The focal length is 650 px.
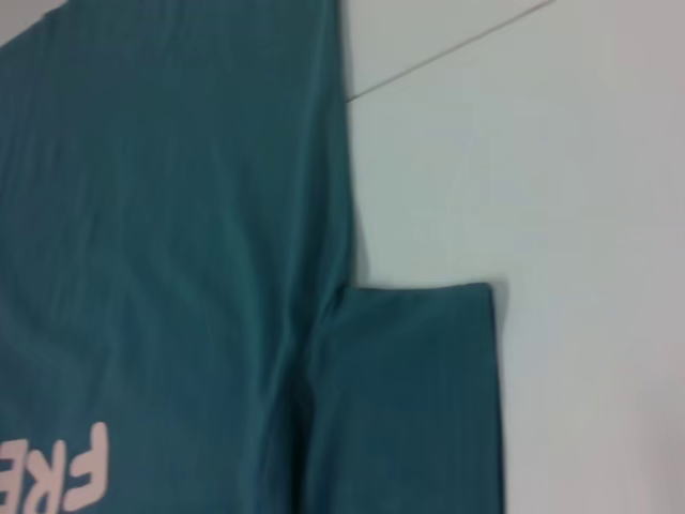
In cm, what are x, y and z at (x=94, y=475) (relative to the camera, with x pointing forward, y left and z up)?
(38.4, 14.8, -12.6)

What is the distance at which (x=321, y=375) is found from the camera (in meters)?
0.33

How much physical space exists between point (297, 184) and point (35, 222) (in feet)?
0.89

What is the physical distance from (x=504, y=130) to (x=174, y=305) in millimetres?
225

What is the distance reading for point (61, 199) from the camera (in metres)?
0.54

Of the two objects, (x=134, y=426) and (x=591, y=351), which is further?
(x=134, y=426)

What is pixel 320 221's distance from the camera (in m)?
0.37

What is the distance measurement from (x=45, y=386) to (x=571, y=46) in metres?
0.39

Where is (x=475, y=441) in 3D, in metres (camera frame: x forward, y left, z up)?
(0.279, -0.054, -0.078)

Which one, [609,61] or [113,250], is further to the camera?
[113,250]

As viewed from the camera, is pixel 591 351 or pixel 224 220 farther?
pixel 224 220

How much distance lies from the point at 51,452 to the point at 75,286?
121 mm

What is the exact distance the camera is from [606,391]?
0.855 ft

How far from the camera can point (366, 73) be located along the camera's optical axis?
1.344ft

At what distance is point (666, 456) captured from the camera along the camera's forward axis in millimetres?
240

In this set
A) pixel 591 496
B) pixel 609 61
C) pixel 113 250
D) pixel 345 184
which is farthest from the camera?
pixel 113 250

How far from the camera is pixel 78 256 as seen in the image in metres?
0.49

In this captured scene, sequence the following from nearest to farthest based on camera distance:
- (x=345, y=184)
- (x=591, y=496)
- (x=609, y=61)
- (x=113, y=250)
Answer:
1. (x=591, y=496)
2. (x=609, y=61)
3. (x=345, y=184)
4. (x=113, y=250)

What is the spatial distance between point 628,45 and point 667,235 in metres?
0.11

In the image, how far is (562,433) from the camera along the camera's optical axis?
0.26 m

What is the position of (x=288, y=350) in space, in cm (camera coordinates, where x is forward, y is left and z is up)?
(34.1, 3.2, -4.8)

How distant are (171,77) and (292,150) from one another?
0.17 m

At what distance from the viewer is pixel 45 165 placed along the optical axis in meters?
0.58
